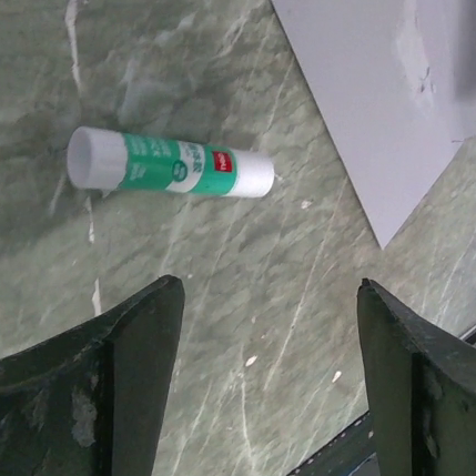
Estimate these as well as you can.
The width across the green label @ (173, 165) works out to 1.8 centimeters.
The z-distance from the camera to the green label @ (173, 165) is 16.9 centimeters.
